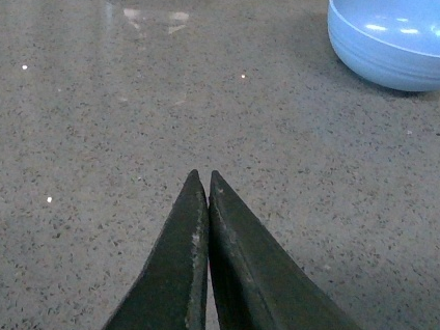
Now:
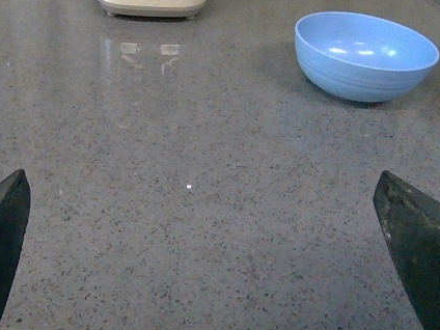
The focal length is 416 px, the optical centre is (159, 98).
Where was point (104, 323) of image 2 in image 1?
out of view
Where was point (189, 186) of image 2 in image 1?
hidden
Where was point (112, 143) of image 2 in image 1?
[112, 136]
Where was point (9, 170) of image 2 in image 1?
out of view
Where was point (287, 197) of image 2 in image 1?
[320, 211]
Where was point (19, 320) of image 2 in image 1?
out of view
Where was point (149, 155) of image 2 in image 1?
[156, 152]
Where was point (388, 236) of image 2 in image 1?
on the gripper
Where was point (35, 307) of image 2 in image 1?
out of view
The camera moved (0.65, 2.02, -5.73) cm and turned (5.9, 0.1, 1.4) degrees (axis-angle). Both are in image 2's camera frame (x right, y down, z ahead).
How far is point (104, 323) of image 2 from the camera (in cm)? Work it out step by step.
Match in image 1: out of view, so can't triangulate
Depth by eye ≈ 21.9 cm
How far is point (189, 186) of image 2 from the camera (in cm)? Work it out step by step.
Match in image 1: hidden, so can't triangulate
Depth by eye ≈ 30.8 cm
